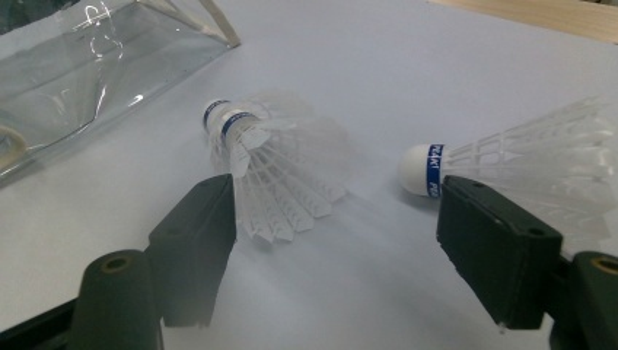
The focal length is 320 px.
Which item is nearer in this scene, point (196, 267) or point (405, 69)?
point (196, 267)

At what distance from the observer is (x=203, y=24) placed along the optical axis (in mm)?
314

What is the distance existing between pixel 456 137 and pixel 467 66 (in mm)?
73

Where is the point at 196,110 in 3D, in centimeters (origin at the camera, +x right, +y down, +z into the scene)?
(-8.4, -4.8, 23.6)

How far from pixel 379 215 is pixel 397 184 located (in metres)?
0.02

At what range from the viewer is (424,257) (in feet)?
0.47

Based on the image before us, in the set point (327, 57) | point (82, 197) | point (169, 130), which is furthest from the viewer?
point (327, 57)

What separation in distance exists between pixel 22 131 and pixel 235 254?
212 mm

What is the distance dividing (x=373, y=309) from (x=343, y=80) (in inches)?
6.33

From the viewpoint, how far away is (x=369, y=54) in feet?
0.82

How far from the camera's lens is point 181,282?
0.07m

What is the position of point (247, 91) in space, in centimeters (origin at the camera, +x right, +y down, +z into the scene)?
(-4.7, -6.4, 24.2)

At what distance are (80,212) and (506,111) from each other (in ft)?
0.87

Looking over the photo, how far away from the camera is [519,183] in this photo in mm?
122

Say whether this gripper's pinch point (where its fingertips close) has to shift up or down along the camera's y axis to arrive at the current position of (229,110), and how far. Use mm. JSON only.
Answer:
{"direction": "up", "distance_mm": 43}

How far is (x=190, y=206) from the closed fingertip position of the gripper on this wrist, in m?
0.05

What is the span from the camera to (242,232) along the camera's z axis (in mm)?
166

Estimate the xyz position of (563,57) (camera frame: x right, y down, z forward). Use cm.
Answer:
(17.6, -8.1, 21.7)

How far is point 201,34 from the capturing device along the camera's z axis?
30.4 centimetres

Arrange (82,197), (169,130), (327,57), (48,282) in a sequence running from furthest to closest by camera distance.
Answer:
(327,57), (169,130), (82,197), (48,282)

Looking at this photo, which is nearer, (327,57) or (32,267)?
(32,267)

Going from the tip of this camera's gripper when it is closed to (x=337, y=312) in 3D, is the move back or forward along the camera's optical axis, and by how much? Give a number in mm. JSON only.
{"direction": "forward", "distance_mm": 23}

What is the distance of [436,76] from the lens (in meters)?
0.22

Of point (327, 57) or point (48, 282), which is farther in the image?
point (327, 57)

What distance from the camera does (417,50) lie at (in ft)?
0.80

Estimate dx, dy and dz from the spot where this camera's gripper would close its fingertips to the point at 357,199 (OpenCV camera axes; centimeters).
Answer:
(1.7, 0.6, 5.6)

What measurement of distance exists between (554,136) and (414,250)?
0.07 meters
